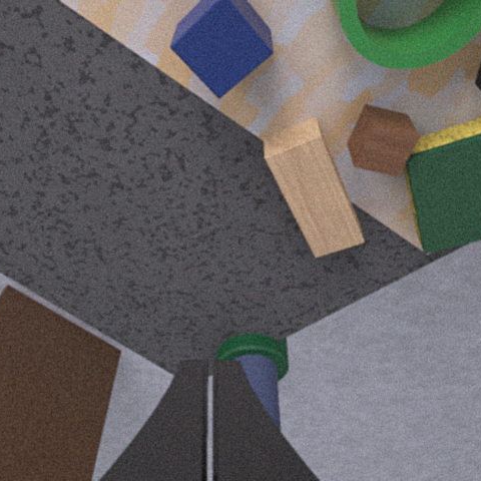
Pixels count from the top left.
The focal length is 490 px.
**Question:** How far is it, along the gripper's heading, from the fingertips to the block at (313, 187) (m)? Leave out the unit.
**Answer:** 0.269

**Question:** How far is it, along the gripper's heading, from the fingertips to the cube at (222, 42) (m)? Leave out the unit.
**Answer:** 0.254

**Question:** How far is it, along the gripper's heading, from the fingertips to the cube at (382, 140) (m)? Leave out the unit.
**Answer:** 0.261

**Question:** How far is it, along the gripper's heading, from the fingertips to the sponge at (458, 184) (m)? Leave out the unit.
**Answer:** 0.267

**Question:** How far is it, along the gripper's heading, from the fingertips to the surface at (101, 155) (m)? Leave out the unit.
**Answer:** 0.310

**Question:** I need to center on the cube at (382, 140). Shift left or right?
**Answer:** right

